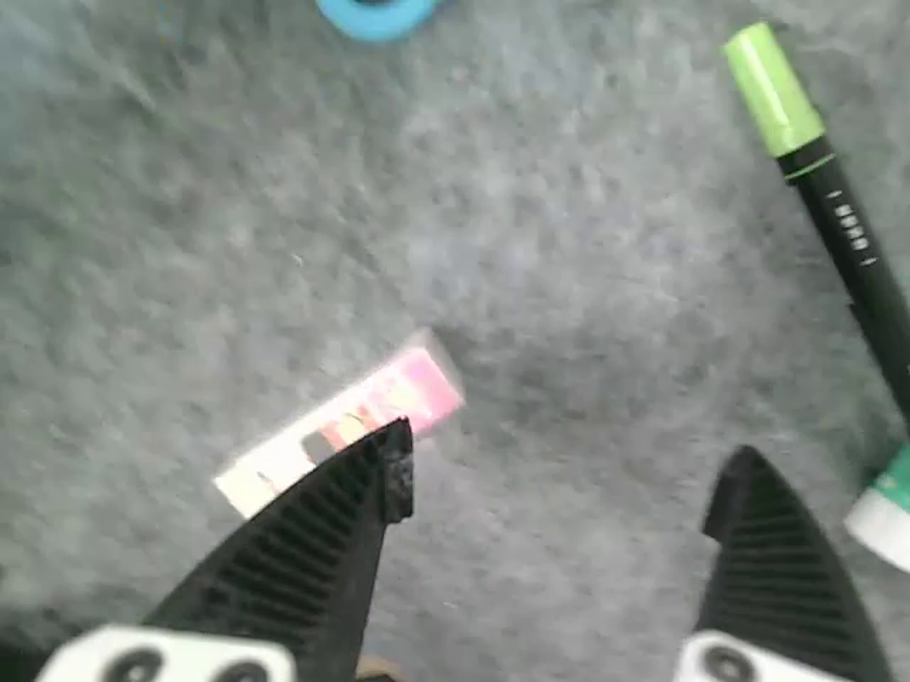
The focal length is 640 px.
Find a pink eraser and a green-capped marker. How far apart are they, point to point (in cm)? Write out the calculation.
Pink eraser: at (349, 424), depth ≈ 14.6 cm
Green-capped marker: at (823, 186), depth ≈ 13.0 cm
Gap across the image ≈ 11.1 cm
Depth gap = 14.6 − 13.0 = 1.6 cm
Straight-line distance = √(gap across the image² + depth gap²) = √(11.1² + 1.6²) = 11.2 cm
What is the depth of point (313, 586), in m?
0.088
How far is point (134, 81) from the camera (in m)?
0.132
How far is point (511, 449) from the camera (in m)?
0.159
